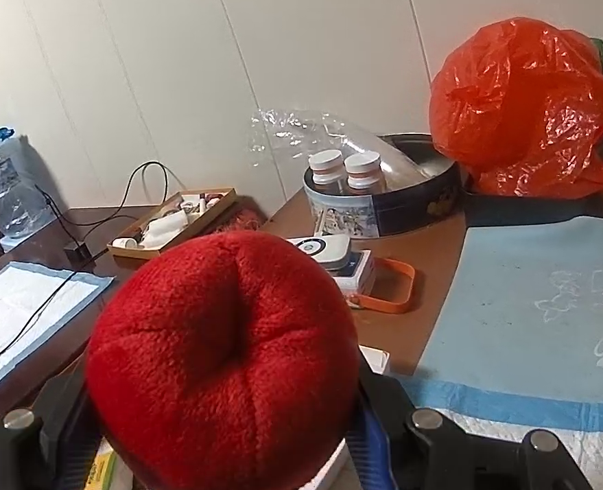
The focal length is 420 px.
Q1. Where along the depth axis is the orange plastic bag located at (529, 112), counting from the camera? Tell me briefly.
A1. 45.3 cm or so.

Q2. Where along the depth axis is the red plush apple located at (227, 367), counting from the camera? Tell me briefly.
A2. 9.0 cm or so.

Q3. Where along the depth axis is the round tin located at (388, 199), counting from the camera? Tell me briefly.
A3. 57.1 cm or so.

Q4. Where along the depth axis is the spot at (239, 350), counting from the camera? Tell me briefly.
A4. 9.3 cm or so.

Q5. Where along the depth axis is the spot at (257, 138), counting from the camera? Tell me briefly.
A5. 84.8 cm or so.

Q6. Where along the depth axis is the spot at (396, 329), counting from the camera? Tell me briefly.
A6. 43.7 cm or so.

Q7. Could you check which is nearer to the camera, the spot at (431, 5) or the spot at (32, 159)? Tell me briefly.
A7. The spot at (431, 5), by the look of it.

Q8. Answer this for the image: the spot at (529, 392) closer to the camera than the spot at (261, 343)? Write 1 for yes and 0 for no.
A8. 0

